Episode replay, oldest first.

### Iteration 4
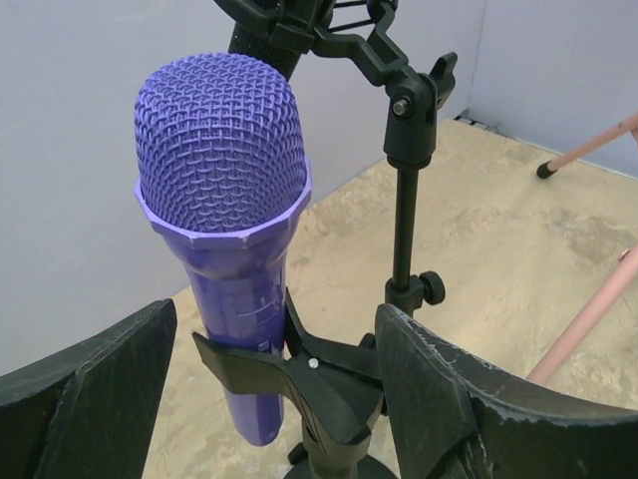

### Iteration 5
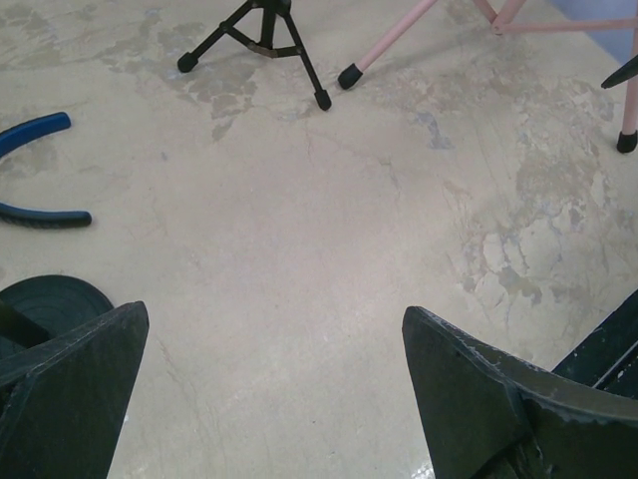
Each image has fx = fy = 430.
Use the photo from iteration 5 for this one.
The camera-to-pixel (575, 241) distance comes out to 477 mm.
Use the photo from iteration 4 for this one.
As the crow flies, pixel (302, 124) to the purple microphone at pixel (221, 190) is 437 mm.
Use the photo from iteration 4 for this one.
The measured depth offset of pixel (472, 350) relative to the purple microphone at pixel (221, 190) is 305 mm.
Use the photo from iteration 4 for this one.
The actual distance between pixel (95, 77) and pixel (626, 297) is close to 541 mm.
